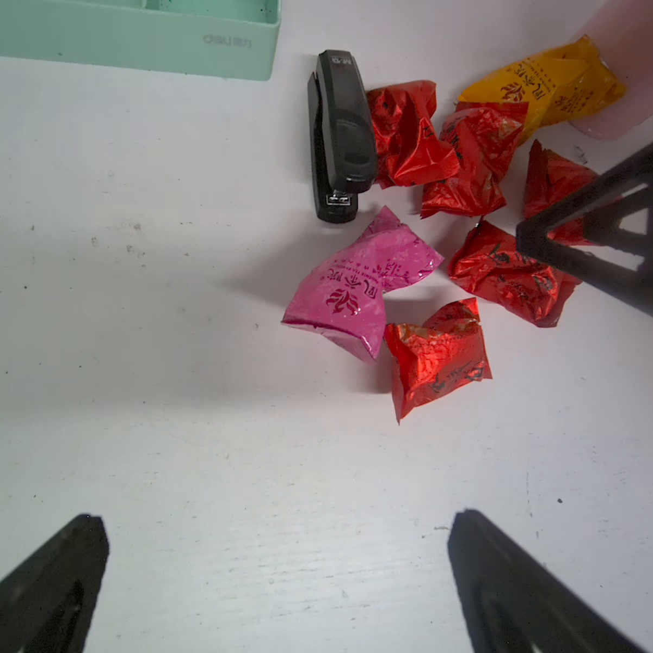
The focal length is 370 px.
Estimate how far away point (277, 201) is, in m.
0.257
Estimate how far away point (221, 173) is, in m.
0.253
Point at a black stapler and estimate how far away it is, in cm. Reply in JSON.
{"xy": [339, 112], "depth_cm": 23.1}
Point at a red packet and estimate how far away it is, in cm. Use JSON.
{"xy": [491, 270], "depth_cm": 24.7}
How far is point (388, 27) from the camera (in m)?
0.299
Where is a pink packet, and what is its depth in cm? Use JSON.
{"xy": [336, 307], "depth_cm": 18.9}
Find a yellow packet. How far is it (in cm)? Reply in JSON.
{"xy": [564, 82], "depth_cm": 25.7}
